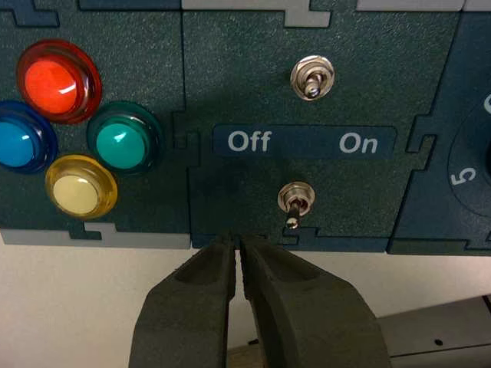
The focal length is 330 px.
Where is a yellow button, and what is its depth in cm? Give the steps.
Location: (76, 194)
Edges: (54, 162), (108, 211)
Size in pixels = √((108 − 54)² + (211 − 162)²) = 73 px
Actual size ≈ 3.2 cm
Depth = focal length × actual size / size in pixels = 330 × 3.2 / 73 = 14.5 cm
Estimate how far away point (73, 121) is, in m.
0.137
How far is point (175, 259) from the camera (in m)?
0.287
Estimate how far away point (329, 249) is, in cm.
16.8
